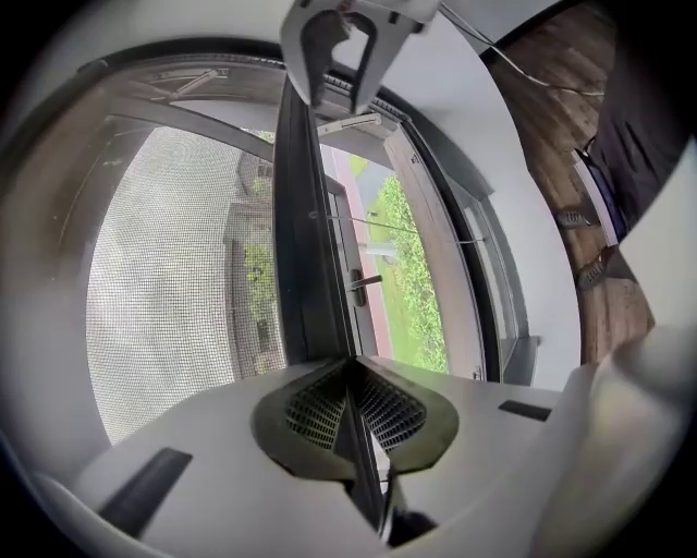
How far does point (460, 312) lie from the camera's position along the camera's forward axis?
280 mm

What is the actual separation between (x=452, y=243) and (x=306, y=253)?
293 millimetres

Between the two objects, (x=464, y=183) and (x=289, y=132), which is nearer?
(x=289, y=132)

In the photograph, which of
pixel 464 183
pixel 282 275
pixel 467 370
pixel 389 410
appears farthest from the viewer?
pixel 464 183

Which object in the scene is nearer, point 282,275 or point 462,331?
point 282,275

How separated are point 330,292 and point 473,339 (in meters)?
0.30

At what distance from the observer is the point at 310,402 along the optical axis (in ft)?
0.21

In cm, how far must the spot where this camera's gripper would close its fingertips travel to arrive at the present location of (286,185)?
14.2

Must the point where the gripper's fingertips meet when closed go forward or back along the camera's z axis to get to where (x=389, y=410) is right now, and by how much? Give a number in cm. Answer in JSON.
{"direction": "back", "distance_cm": 4.2}

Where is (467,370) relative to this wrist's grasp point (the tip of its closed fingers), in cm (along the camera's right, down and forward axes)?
(23.2, 13.1, 15.0)

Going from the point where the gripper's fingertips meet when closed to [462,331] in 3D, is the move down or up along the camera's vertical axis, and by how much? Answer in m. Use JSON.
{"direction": "down", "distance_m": 0.052}

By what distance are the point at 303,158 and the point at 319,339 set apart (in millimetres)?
152

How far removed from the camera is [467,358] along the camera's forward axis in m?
0.26

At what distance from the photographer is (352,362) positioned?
0.327 feet

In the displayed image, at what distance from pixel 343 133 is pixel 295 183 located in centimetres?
44.1

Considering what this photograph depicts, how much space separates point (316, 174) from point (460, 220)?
28.6cm

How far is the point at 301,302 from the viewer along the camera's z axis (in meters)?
0.11

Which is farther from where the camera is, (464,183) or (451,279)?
(464,183)

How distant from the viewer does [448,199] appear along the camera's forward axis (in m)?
0.29

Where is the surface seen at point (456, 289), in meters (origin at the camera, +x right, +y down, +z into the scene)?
(0.213, 0.022, 0.287)

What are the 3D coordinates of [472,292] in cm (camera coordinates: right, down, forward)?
(22.1, 2.6, 25.1)

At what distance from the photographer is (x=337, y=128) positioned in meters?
0.35

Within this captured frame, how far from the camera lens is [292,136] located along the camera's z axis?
4.97 inches

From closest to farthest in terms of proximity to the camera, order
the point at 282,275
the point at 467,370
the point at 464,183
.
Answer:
the point at 282,275
the point at 467,370
the point at 464,183

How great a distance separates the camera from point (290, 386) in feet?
0.20

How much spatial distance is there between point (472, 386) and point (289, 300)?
11.2cm

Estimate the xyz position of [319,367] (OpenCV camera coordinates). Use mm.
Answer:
(-16, 50, 84)
